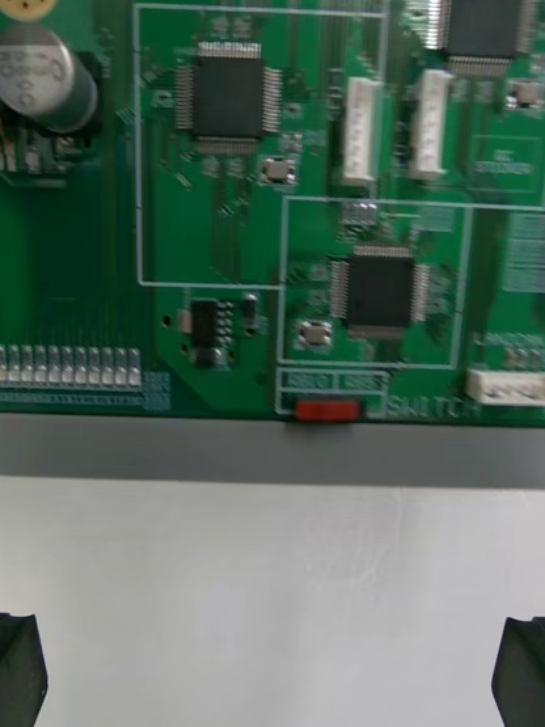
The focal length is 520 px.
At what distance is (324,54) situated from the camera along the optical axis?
6.9cm

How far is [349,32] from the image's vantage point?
0.069 metres

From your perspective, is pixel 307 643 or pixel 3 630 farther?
pixel 307 643

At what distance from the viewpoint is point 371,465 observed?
80 mm

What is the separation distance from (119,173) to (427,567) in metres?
0.231

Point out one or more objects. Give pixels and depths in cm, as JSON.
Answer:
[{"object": "green circuit board", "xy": [87, 290], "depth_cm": 7.4}, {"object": "small red switch", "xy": [326, 410], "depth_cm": 7.2}, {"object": "bare pale desk", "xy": [283, 578], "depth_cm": 24.3}, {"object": "silver capacitor", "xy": [49, 77], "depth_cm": 6.0}]

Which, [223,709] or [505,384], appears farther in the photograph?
[223,709]

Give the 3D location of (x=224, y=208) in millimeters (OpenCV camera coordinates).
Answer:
(-7, -21, 72)

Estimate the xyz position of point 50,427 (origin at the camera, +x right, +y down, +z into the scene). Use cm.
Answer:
(-3.4, 1.0, 7.8)

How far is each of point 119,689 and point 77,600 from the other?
0.049m

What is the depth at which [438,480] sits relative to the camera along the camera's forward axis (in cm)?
8.0

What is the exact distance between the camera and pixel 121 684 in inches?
9.68

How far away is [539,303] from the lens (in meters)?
0.075

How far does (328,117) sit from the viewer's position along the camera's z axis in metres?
0.070

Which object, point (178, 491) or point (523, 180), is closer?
point (523, 180)

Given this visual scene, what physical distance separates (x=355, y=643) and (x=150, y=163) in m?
0.250

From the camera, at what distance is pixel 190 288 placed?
7.4cm

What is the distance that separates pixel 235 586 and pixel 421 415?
0.648ft
